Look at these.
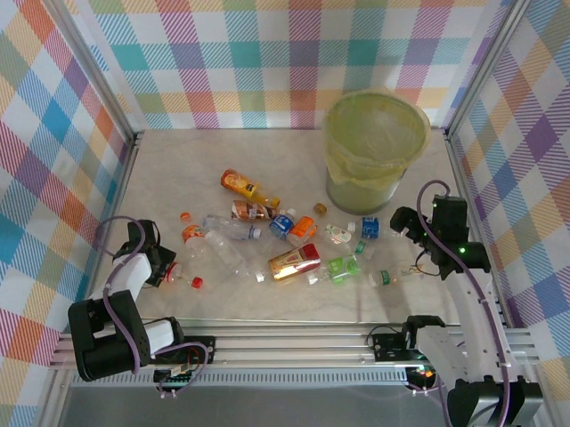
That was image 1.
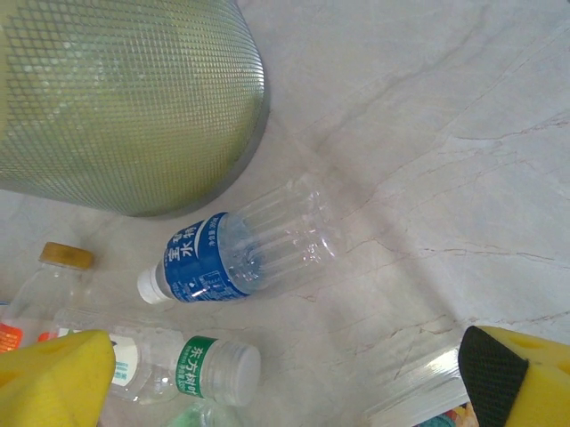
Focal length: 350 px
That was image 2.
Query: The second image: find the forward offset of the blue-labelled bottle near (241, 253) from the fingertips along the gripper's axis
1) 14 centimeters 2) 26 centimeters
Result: 1
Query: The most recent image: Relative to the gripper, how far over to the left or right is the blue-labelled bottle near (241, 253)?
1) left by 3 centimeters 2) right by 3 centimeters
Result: 1
